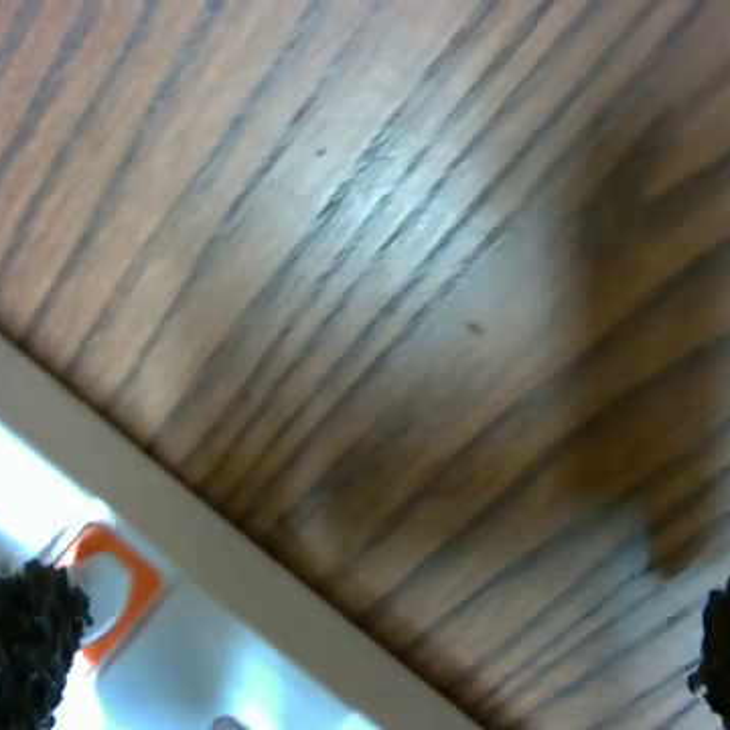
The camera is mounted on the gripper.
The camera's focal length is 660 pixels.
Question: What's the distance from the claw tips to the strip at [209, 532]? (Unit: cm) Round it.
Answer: 4 cm.

